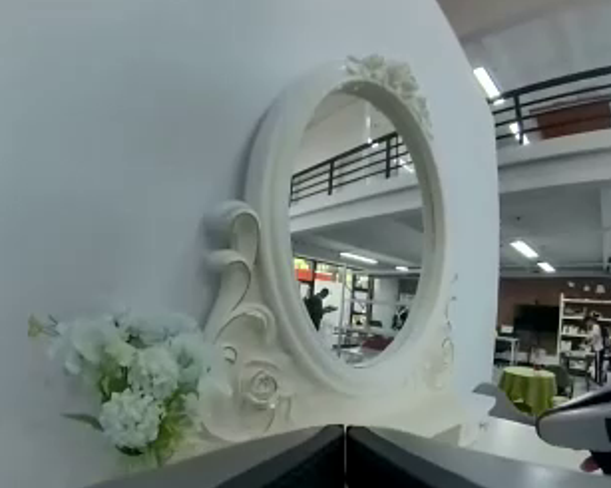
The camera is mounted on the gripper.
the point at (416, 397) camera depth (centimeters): 60.5
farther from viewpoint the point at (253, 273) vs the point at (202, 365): point at (253, 273)
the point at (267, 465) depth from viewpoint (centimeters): 7.3
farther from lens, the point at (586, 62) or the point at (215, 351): point at (586, 62)
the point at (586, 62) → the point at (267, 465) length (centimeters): 544.6
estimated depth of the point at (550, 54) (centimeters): 313.0
